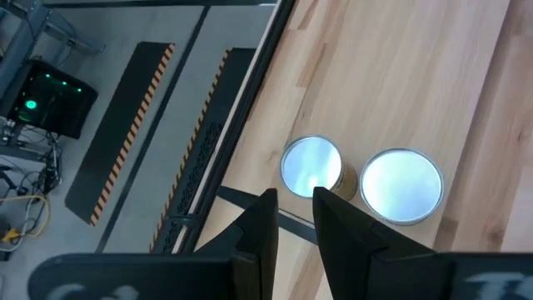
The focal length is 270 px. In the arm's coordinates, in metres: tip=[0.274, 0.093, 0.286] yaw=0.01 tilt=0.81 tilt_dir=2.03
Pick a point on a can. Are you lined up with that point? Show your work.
Can: at (400, 180)
Where the gripper would land, going straight down: (369, 239)
Offset right in the image ≈ 0.045 m
Offset up in the image ≈ 0.042 m
Image right, in the arm's axes = (cos(yaw), sin(yaw)) = (cos(0.01), sin(0.01)) = (1.000, 0.010)
Image up, in the arm's axes = (-sin(yaw), cos(yaw)) = (-0.010, 1.000)
Move = offset right * image right + offset up * image up = 0.045 * (1.000, 0.010) + 0.042 * (-0.010, 1.000) = (0.045, 0.042) m
New position = tip + move = (0.274, 0.093) + (0.045, 0.042) = (0.319, 0.135) m
Distance to move = sqrt(0.045^2 + 0.042^2) = 0.062 m
Lined up (within 0.02 m)? 0.062 >= 0.02, so no
